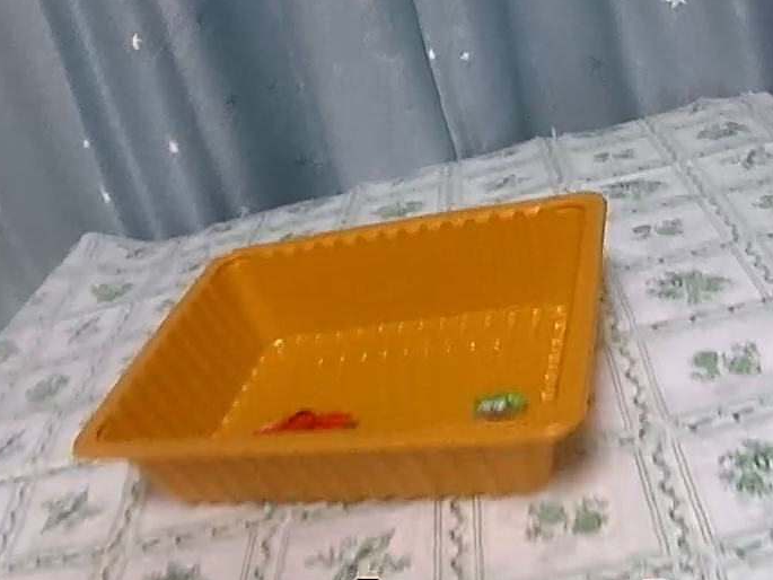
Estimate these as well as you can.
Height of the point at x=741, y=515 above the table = 0.0 cm
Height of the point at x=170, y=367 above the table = 5.1 cm
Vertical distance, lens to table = 26.7 cm
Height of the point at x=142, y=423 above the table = 4.5 cm
